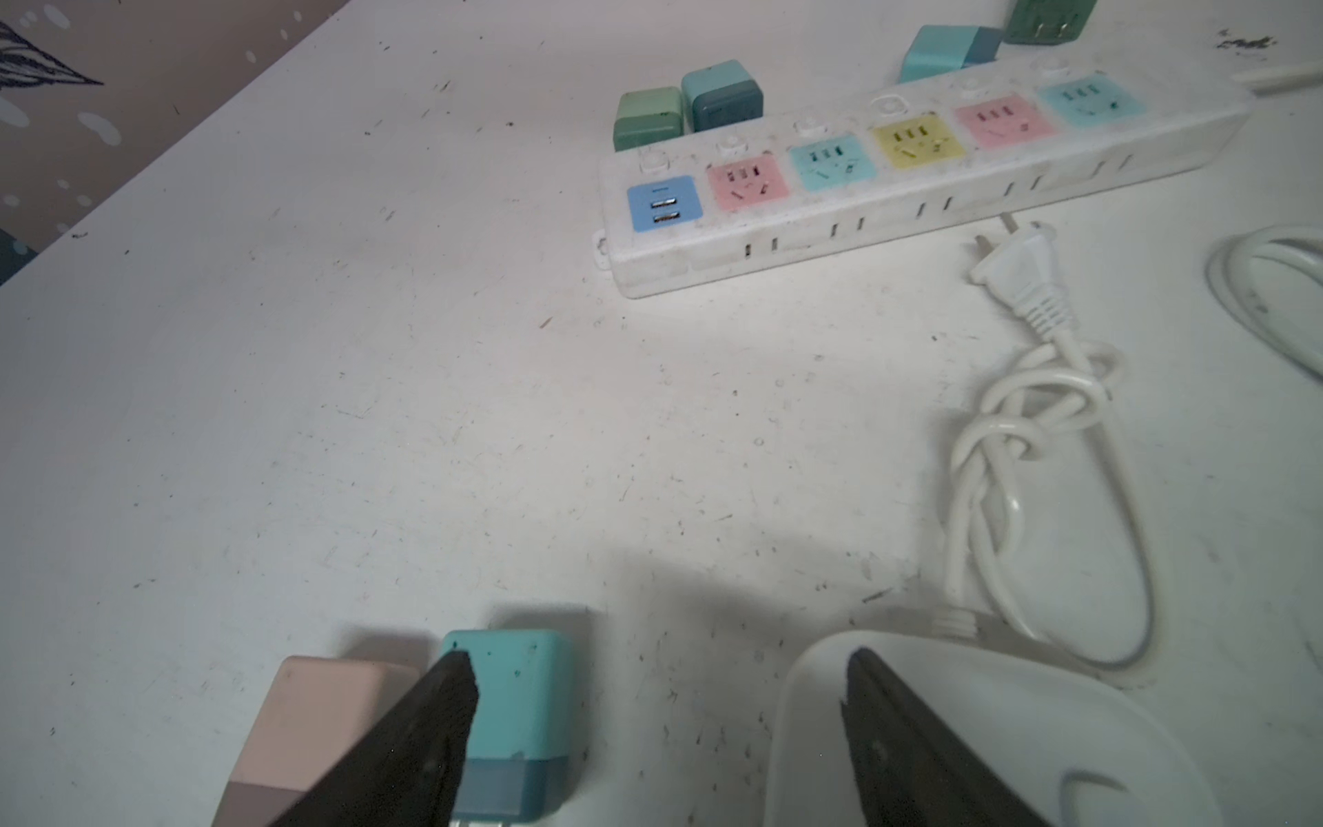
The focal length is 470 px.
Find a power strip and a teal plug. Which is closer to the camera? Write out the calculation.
Power strip: at (894, 180), depth ≈ 21.5 cm
Teal plug: at (511, 687), depth ≈ 14.0 cm
Comparison: 14.0 < 21.5
Closer: teal plug
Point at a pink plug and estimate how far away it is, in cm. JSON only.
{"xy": [322, 721], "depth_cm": 14.4}
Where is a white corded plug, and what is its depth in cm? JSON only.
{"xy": [1018, 270], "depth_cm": 19.3}
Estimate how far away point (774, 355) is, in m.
0.214
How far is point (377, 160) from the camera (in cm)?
34.8
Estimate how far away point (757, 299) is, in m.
0.232
